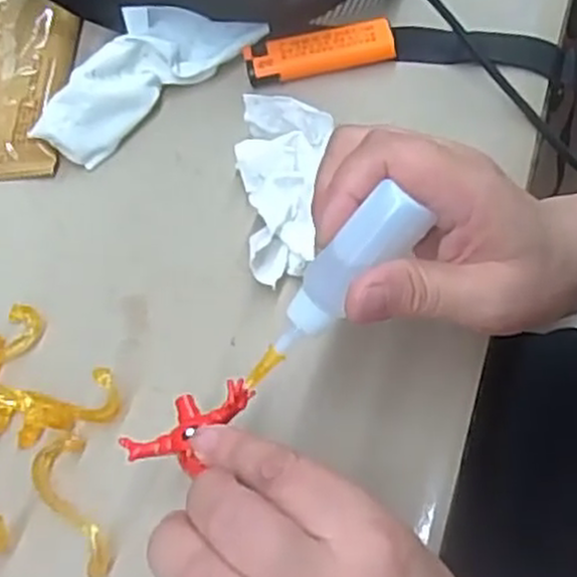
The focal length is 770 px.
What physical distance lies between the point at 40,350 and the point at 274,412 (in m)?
0.12

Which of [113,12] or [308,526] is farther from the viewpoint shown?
[113,12]

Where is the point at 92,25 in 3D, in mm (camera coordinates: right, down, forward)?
(-110, -150, 435)

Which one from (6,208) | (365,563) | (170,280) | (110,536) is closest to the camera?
(365,563)

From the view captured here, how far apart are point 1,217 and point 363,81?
19.8 cm

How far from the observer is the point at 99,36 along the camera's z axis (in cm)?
43.7

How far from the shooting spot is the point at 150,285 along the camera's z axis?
14.54 inches

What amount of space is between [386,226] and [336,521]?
9.1 cm

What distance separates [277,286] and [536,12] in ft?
0.71

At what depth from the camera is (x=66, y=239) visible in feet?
1.29

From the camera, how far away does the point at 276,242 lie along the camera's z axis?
34.8cm

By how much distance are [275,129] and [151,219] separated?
7.6 centimetres

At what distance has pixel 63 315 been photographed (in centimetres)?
36.9

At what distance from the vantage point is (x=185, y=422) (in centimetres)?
29.7

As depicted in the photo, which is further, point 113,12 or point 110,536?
point 113,12

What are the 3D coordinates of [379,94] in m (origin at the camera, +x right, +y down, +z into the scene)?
(0.049, -0.105, 0.404)

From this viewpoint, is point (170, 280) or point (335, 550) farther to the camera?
point (170, 280)

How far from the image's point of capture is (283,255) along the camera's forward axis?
0.35m

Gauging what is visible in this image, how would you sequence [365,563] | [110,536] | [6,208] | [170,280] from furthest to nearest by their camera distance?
1. [6,208]
2. [170,280]
3. [110,536]
4. [365,563]

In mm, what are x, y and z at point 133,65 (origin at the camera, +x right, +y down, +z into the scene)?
(-81, -118, 403)

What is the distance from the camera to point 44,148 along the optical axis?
407 millimetres

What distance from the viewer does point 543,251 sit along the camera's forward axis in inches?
10.55

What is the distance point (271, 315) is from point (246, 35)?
162 mm
